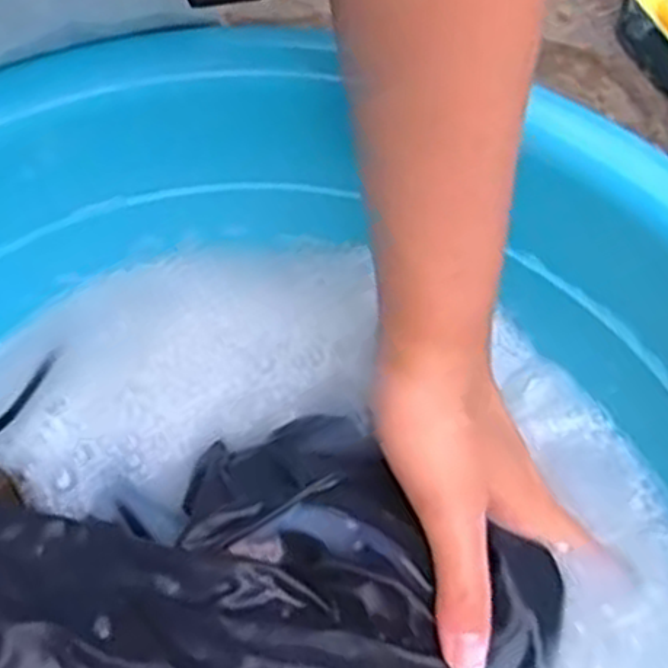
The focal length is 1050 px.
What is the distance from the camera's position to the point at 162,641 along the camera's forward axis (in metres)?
0.391

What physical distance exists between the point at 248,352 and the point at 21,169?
122 millimetres

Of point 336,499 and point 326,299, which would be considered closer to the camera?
point 336,499

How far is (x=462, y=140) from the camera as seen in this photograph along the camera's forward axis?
12.49 inches

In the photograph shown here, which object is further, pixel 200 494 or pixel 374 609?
pixel 200 494

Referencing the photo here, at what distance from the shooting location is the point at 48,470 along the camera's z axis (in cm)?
44.4

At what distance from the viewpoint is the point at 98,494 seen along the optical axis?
442mm

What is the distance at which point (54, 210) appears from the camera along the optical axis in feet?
1.423

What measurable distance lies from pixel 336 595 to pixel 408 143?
0.173m

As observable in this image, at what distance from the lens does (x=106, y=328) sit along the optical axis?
18.45 inches

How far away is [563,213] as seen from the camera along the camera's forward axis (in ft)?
1.372

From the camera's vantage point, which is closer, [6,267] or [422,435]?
[422,435]

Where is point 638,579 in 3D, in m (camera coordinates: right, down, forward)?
(0.120, 0.097, 0.424)

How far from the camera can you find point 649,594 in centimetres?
42.2

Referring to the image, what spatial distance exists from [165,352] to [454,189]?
0.180 metres

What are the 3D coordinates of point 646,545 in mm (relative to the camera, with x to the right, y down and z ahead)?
(126, 85, 432)

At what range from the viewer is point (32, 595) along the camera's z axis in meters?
0.394

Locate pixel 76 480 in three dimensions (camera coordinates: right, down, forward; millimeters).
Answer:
(-108, 61, 443)

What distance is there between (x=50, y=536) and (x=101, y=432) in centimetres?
5.2

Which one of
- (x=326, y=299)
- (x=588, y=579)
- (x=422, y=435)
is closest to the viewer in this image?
(x=422, y=435)

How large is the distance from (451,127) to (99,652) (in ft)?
0.729

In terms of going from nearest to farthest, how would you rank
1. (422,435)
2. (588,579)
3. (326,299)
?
(422,435), (588,579), (326,299)
